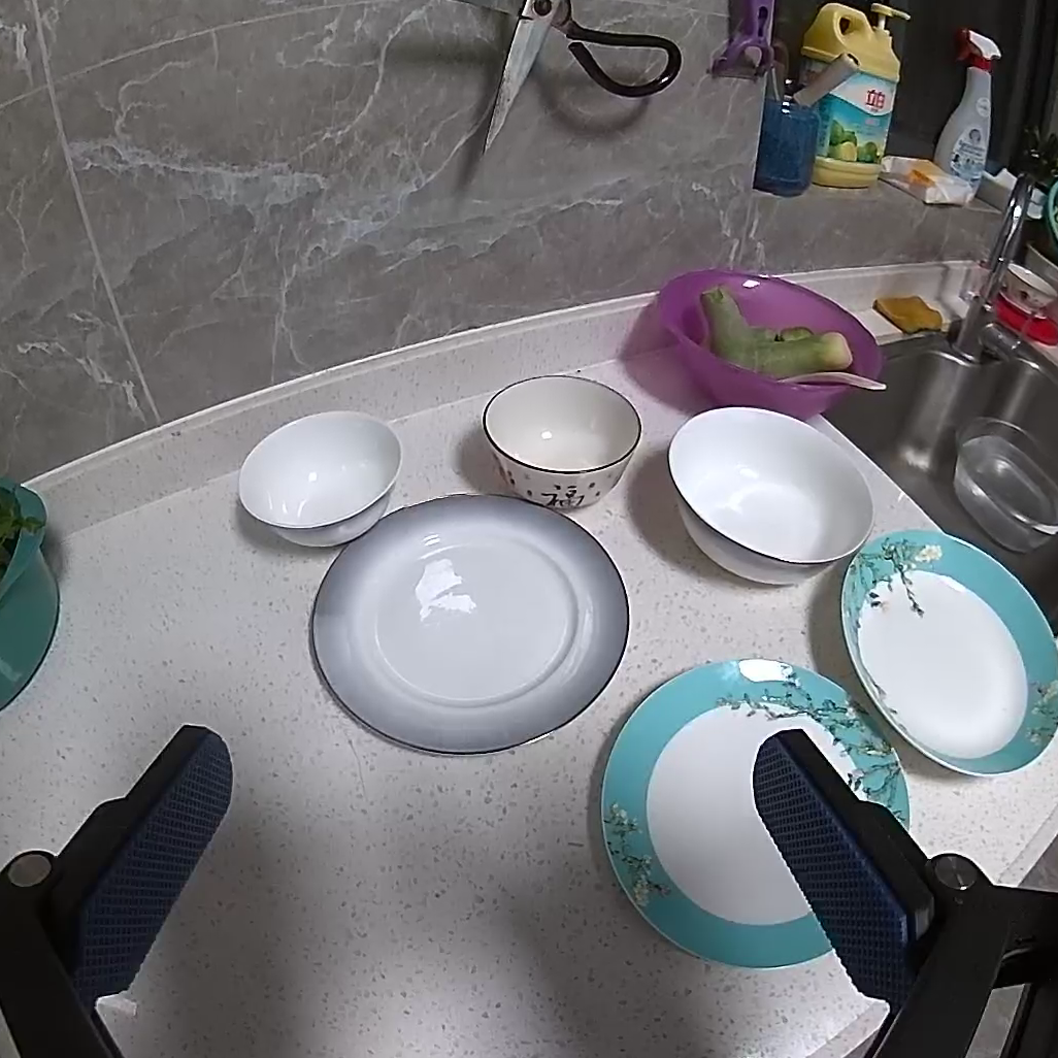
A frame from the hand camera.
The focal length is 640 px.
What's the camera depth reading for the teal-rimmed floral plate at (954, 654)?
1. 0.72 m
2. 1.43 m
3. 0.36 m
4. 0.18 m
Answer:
3.
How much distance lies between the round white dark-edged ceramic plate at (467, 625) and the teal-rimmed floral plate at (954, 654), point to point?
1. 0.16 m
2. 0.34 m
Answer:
2.
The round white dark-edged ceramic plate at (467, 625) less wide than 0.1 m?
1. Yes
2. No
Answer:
2.
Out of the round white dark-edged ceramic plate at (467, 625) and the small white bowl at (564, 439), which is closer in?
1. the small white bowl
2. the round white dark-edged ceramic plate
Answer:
2.
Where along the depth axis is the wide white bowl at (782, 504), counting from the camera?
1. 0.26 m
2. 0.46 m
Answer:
2.
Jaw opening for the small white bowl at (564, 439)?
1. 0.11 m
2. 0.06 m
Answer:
1.
